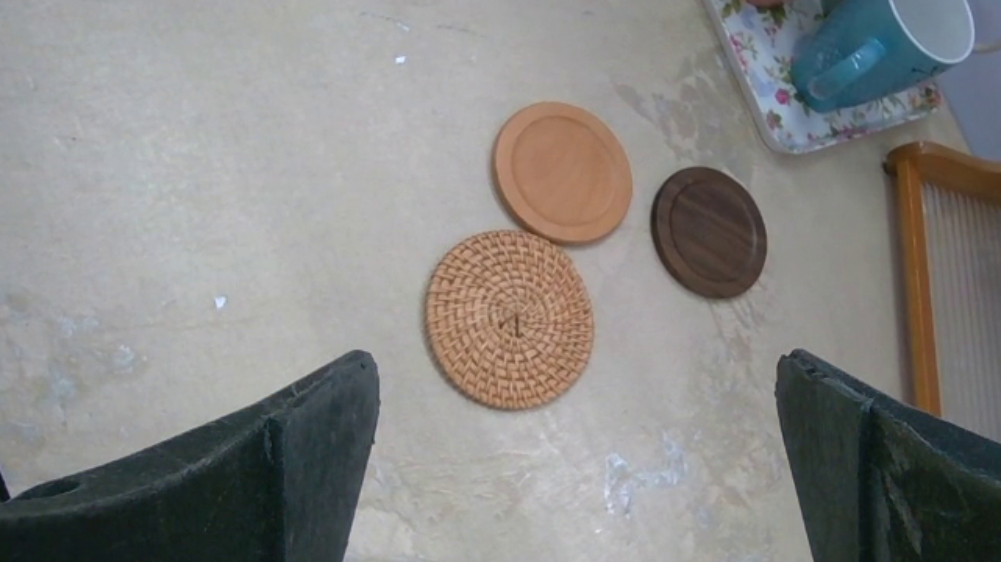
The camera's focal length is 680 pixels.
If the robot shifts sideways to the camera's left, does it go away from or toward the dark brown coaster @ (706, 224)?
away from
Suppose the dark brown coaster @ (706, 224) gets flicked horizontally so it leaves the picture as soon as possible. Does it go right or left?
right
